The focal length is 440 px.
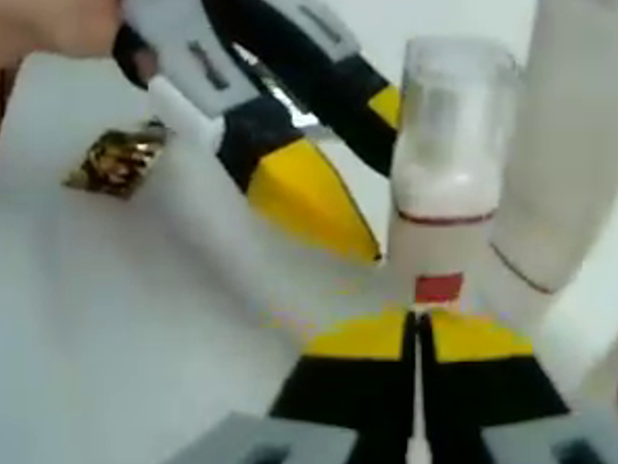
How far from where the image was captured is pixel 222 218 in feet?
0.815

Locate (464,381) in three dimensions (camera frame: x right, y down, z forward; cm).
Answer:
(3.1, 3.3, 8.6)

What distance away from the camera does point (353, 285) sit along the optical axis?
211 mm

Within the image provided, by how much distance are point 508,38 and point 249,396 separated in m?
0.434

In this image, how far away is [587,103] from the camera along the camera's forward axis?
3.81 inches

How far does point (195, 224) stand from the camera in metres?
0.246

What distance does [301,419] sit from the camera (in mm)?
81

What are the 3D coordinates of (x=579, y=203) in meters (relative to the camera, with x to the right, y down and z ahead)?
(0.081, -0.005, 0.115)

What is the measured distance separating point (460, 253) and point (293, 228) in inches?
2.54

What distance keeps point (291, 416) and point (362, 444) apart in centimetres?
1.5

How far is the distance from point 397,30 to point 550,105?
14.63 inches

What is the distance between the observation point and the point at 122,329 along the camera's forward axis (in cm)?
20.0

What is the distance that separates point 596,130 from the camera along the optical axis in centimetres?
9.9

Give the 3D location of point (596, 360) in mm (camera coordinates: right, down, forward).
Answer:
(121, 66, 161)

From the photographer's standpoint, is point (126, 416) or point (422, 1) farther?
point (422, 1)

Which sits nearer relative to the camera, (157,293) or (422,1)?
(157,293)

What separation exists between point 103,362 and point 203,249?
83 mm

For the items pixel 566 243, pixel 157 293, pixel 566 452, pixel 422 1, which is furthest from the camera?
pixel 422 1

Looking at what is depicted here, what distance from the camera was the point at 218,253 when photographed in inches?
9.08

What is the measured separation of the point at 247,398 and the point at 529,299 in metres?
0.119

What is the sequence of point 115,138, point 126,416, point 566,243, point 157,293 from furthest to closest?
point 115,138 > point 157,293 > point 126,416 > point 566,243

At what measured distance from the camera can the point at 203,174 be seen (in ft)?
0.910

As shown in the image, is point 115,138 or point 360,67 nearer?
point 360,67
